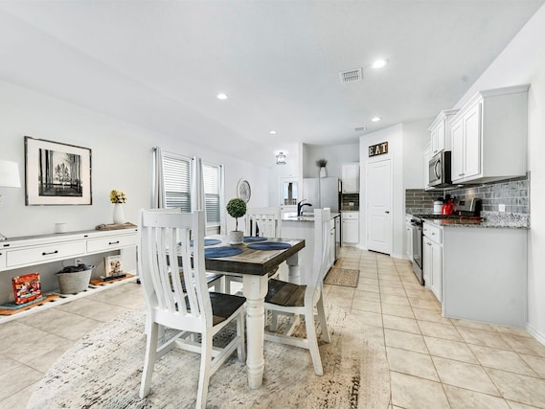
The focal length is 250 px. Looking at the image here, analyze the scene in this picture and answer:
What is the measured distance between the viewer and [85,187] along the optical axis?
11.2 feet

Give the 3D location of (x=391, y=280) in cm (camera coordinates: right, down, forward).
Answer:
(172, 110, 374)

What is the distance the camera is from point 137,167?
413 cm

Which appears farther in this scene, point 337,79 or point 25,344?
point 337,79

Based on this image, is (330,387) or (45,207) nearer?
(330,387)

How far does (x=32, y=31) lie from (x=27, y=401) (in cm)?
270

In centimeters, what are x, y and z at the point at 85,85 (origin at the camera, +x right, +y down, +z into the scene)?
(-217, -138, 290)

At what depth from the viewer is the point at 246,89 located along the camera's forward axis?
337 cm

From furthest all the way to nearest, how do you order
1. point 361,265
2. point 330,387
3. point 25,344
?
point 361,265 → point 25,344 → point 330,387

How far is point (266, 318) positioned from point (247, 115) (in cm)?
329

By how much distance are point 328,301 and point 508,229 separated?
6.00ft

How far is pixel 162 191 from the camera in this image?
4.46m

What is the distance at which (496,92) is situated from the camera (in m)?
2.37

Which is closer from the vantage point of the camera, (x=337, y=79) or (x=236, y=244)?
(x=236, y=244)

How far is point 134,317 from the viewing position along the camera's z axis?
251 cm

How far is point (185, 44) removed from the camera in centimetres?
236

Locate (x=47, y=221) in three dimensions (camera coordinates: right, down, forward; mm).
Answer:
(-2750, 210, 3037)

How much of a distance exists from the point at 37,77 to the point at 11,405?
9.68ft

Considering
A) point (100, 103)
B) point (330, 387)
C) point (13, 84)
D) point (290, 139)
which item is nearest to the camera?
point (330, 387)

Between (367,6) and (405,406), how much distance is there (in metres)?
2.71

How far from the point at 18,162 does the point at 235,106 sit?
9.02ft

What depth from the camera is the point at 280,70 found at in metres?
2.90

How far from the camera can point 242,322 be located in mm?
1830
